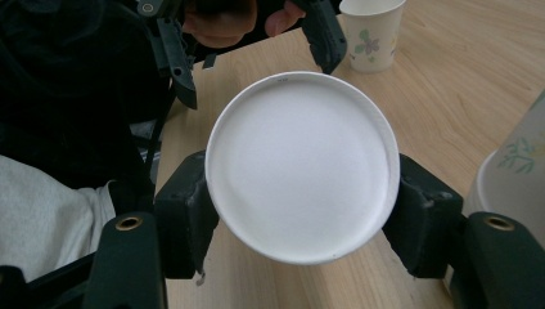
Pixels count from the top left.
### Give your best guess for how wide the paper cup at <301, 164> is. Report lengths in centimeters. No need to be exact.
5 centimeters

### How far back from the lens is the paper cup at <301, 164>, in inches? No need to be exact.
3 inches

